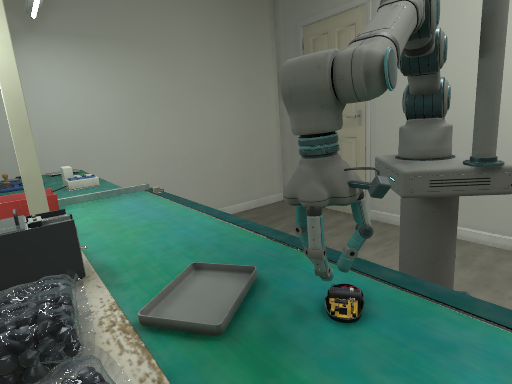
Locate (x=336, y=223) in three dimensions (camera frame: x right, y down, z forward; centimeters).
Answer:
(79.8, 31.2, 321.5)

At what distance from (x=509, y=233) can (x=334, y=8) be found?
8.127 ft

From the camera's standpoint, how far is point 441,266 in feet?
3.378

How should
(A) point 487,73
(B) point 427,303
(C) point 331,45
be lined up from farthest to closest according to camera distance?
(C) point 331,45
(A) point 487,73
(B) point 427,303

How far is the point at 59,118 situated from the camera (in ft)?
8.719

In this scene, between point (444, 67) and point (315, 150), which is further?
point (444, 67)

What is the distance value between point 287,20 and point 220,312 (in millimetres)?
3798

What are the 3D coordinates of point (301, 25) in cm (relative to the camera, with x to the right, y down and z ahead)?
(49.1, -179.6, 349.7)

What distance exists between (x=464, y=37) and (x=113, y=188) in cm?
259.5

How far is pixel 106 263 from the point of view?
789 mm

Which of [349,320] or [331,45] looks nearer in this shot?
[349,320]

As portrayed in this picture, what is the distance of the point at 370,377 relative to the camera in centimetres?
39.4

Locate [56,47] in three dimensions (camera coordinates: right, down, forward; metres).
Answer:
(-1.589, -1.151, 2.582)

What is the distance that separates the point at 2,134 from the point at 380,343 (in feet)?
9.722

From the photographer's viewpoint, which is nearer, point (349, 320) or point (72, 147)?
point (349, 320)

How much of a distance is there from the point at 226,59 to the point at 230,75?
0.550 ft

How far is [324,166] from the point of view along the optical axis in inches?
18.06

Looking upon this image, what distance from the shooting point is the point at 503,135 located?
7.454 feet

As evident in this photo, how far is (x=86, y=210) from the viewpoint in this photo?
1.334 meters

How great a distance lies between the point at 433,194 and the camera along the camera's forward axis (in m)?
0.853

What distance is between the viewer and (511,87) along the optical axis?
86.08 inches

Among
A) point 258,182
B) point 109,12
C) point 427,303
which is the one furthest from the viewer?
point 258,182

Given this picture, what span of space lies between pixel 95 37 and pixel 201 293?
288.5cm
